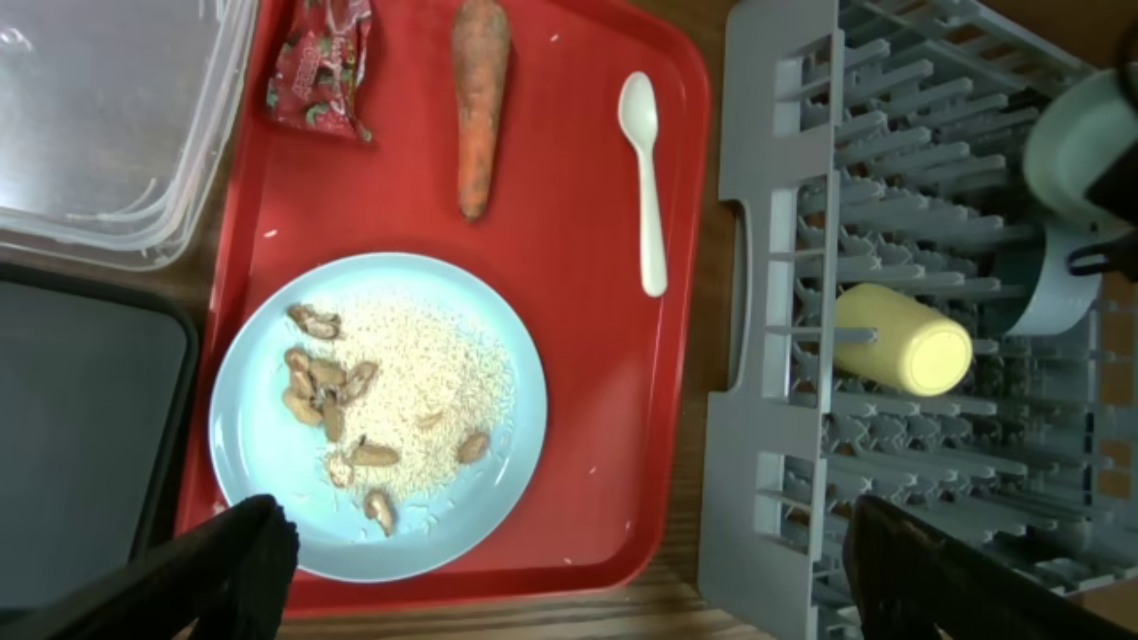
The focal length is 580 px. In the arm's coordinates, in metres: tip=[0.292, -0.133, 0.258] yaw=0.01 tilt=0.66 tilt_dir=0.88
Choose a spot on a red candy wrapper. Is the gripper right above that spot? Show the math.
Red candy wrapper: pixel (313, 86)
Where the gripper would land: (363, 392)
Offset right in the image ≈ -0.030 m
Offset up in the image ≈ 0.166 m
Image right, in the arm's axes = (cos(yaw), sin(yaw)) = (cos(0.01), sin(0.01)) = (1.000, 0.010)
Image up, in the arm's axes = (-sin(yaw), cos(yaw)) = (-0.010, 1.000)
Move = offset right × image right + offset up × image up = -0.030 × (1.000, 0.010) + 0.166 × (-0.010, 1.000) = (-0.032, 0.166) m
New position = tip + move = (0.292, -0.133) + (-0.032, 0.166) = (0.260, 0.033) m
Distance to move = √((-0.032)² + 0.166²) = 0.169 m
Lined up (within 0.02 m)? 0.169 ≥ 0.02, so no
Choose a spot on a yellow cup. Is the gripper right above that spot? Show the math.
Yellow cup: pixel (918, 354)
Where the gripper would land: (363, 392)
Offset right in the image ≈ 0.348 m
Offset up in the image ≈ 0.023 m
Image right, in the arm's axes = (cos(yaw), sin(yaw)) = (cos(0.01), sin(0.01)) = (1.000, 0.010)
Image up, in the arm's axes = (-sin(yaw), cos(yaw)) = (-0.010, 1.000)
Move = offset right × image right + offset up × image up = 0.348 × (1.000, 0.010) + 0.023 × (-0.010, 1.000) = (0.348, 0.026) m
New position = tip + move = (0.292, -0.133) + (0.348, 0.026) = (0.640, -0.107) m
Distance to move = √(0.348² + 0.026²) = 0.349 m
Lined up (within 0.02 m)? 0.349 ≥ 0.02, so no
